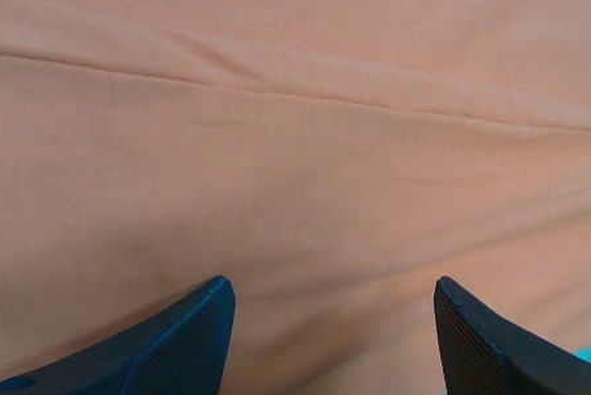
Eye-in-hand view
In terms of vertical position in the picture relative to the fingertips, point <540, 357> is further down.
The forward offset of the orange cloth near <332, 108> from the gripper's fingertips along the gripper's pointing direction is 6.1 centimeters.
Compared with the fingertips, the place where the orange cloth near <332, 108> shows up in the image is higher.
